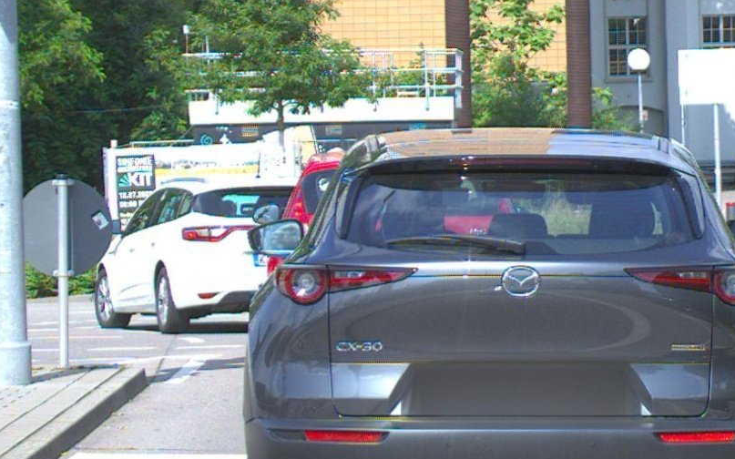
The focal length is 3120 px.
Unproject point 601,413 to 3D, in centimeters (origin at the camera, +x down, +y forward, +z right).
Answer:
(55, 944, 71)

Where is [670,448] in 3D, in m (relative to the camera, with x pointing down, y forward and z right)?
(0.65, 9.32, 0.91)

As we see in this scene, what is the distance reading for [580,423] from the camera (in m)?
9.37

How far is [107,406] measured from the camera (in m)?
16.9

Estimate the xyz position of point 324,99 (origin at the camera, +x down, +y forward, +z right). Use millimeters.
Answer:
(-1877, 45586, -627)

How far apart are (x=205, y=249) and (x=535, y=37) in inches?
1735

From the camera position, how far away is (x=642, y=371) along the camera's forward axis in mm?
9293

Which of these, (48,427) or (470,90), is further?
(470,90)

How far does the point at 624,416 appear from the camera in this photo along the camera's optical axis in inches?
370

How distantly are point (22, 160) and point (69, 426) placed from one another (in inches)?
1900

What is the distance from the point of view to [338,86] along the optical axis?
45.5 meters

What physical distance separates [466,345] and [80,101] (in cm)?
5500

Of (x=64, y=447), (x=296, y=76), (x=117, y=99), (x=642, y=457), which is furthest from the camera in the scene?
(x=117, y=99)

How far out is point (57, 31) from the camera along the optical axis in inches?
2270

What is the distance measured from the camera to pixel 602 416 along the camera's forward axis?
370 inches

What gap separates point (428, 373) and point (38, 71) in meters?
48.5

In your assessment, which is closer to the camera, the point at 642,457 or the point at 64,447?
the point at 642,457

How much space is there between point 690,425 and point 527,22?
2409 inches

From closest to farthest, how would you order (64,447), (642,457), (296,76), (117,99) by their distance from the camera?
(642,457) < (64,447) < (296,76) < (117,99)

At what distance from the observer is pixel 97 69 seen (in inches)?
2312

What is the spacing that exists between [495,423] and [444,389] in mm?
227

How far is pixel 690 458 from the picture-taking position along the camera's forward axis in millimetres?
9272
